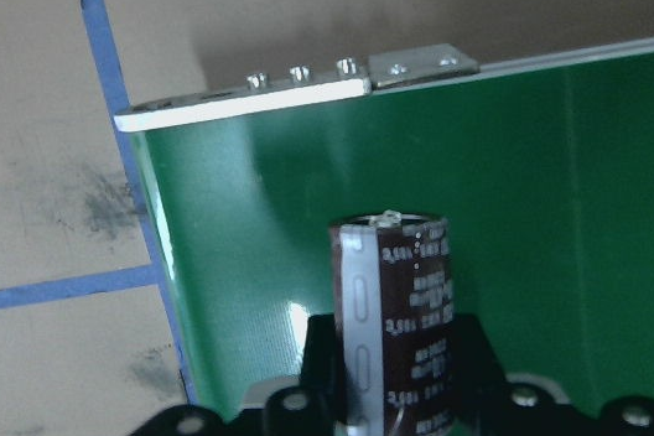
The side offset from the fingertips to the capacitor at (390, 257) works out to 0.2cm to the left.
For the fingers to point right at the capacitor, the wrist-cam view says move up.
